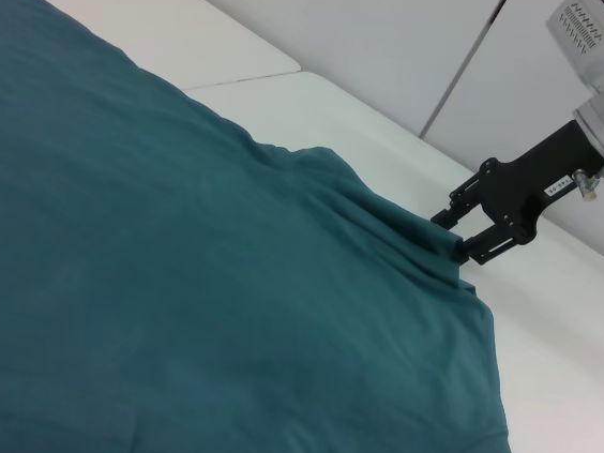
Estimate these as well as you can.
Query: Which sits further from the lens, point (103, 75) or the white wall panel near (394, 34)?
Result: The white wall panel near (394, 34).
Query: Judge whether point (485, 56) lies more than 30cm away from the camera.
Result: Yes.
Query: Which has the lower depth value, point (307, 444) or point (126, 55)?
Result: Point (307, 444).
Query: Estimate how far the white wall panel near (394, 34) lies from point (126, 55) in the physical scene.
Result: About 33.5cm.
